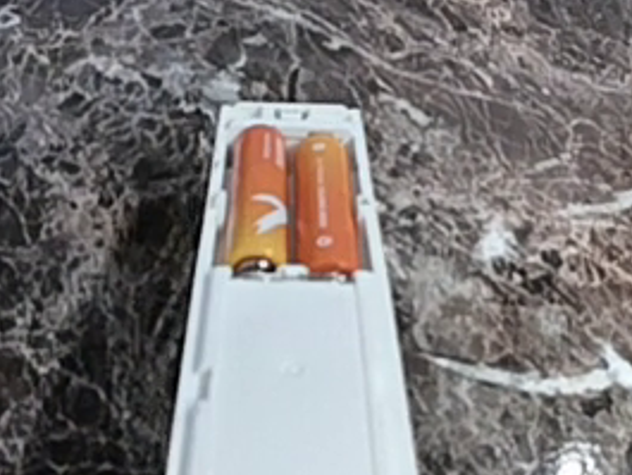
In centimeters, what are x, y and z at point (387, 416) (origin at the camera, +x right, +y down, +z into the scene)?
(0.9, 2.1, 9.7)

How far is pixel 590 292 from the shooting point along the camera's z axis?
7.54 inches

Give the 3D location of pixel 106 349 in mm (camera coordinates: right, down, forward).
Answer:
(-42, 23, 161)

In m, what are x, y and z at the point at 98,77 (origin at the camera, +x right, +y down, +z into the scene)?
(-0.057, -0.042, 0.209)

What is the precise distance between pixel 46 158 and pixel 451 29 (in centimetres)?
13.0

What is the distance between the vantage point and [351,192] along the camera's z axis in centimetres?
14.2

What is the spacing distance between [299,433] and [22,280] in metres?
0.096

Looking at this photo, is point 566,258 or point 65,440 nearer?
point 65,440

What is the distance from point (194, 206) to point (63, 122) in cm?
4.2

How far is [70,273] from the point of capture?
170 mm

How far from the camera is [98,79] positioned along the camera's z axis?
208mm

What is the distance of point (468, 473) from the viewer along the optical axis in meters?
0.157

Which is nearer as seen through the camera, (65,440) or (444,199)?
(65,440)

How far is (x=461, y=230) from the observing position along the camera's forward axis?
7.75 inches

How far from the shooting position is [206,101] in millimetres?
209

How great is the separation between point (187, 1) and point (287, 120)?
0.302 ft

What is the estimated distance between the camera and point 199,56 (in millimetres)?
219

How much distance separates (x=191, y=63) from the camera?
0.713ft

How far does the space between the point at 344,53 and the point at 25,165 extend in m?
0.096

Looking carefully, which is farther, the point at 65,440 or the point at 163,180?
the point at 163,180

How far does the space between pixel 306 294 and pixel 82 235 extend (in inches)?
3.14
